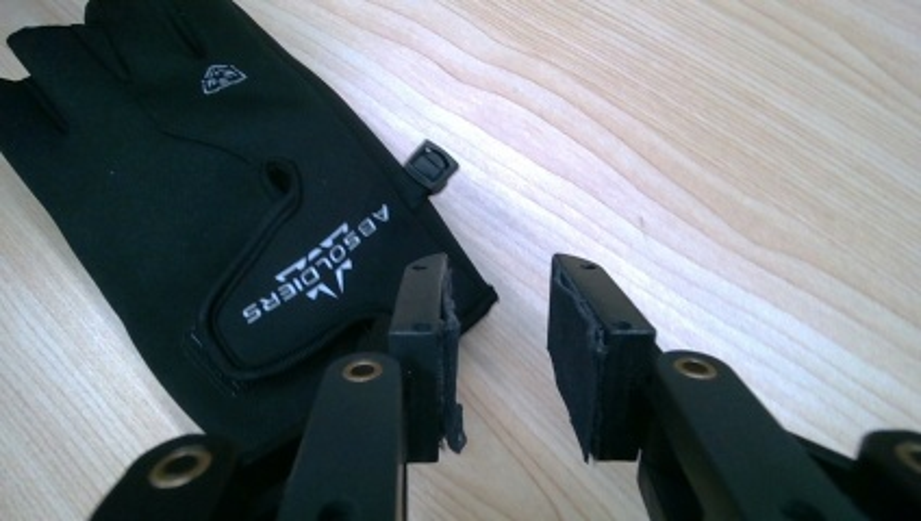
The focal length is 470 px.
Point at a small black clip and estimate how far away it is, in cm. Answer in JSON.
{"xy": [431, 166], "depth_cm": 17.4}
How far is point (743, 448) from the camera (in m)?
0.054
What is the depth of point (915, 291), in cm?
16.9
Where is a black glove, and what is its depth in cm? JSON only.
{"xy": [244, 218], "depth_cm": 14.2}
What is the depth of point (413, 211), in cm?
15.1
